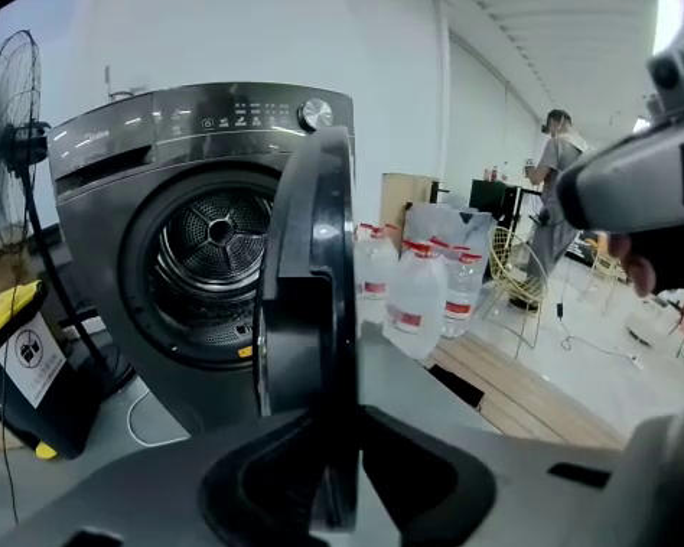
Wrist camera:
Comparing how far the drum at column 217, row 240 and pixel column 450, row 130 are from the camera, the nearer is the drum at column 217, row 240.
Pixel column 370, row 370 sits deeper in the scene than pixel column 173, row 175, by 0.49 metres.
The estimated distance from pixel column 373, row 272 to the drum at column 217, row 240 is 0.74 metres.
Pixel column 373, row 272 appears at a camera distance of 1.13 metres.
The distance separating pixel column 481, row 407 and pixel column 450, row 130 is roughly 2.06 metres.
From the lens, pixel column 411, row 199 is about 1.65 metres away.
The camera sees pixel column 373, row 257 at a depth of 1.11 metres.
